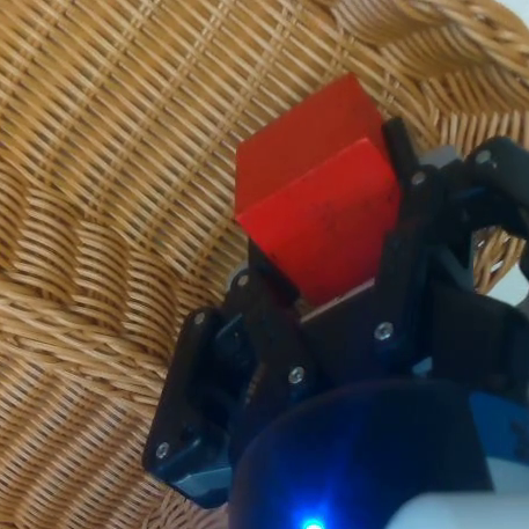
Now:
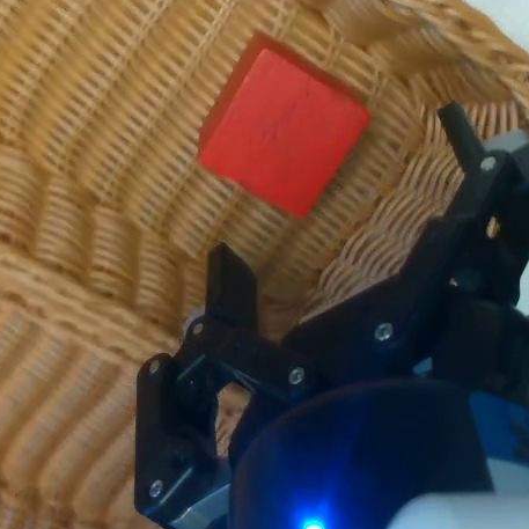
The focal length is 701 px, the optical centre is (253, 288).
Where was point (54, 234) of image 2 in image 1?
[34, 253]
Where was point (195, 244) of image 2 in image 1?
[187, 262]
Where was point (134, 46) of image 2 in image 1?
[124, 44]
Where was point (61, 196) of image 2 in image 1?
[42, 210]
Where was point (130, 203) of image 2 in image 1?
[117, 217]
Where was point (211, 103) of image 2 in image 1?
[209, 111]
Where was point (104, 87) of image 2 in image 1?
[90, 90]
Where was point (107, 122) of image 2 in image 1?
[93, 128]
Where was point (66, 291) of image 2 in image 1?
[47, 315]
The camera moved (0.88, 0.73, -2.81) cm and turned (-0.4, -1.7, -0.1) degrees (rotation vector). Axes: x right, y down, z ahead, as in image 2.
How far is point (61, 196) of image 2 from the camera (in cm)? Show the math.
In image 1: (42, 210)
Lens distortion: small
Without the rotation = (42, 210) rotated by (0.4, 1.7, 0.1) degrees = (64, 205)
Disparity in y = 205 − 196 = 9 px, too small to triangulate
Depth by eye ≈ 32.5 cm
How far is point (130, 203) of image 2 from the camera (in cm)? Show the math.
In image 1: (117, 217)
Lens distortion: small
Without the rotation = (117, 217) rotated by (0.4, 1.7, 0.1) degrees = (139, 212)
Disparity in x = 139 − 130 = 9 px, too small to triangulate
Depth by eye ≈ 34.2 cm
